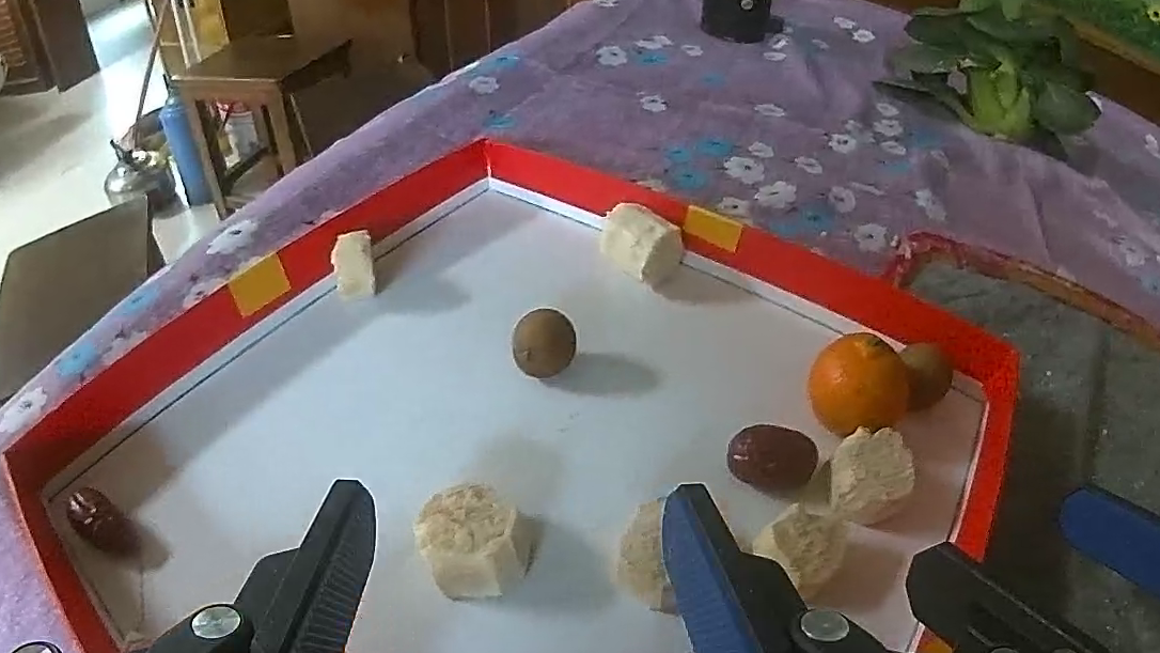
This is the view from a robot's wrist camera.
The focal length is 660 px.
Operator: Suppose the leafy plant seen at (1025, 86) slid a tiny bit left within the picture. Would its on-screen distance from the beige chunk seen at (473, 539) grow?
1. no 2. yes
Robot: 1
Operator: Hooking the purple flowered cloth seen at (777, 134) and towing it leftward across the picture would take it which way, away from the centre or toward the centre?
1. away from the centre 2. toward the centre
Robot: 2
Operator: Suppose the picture is drawn on a screen starting at its top row. Which shows up first, the beige chunk or the leafy plant?
1. the leafy plant 2. the beige chunk
Robot: 1
Operator: Sorting by position in the frame with the highest in the image listed first, which of the beige chunk or the leafy plant comes first?
1. the beige chunk 2. the leafy plant
Robot: 2
Operator: Suppose a person claims the leafy plant is farther from the lens than the beige chunk. Is that person right or wrong?
1. right 2. wrong
Robot: 1
Operator: If the image were mirrored left to right before planning, on which side, right or left, would the leafy plant appear?
1. right 2. left
Robot: 2
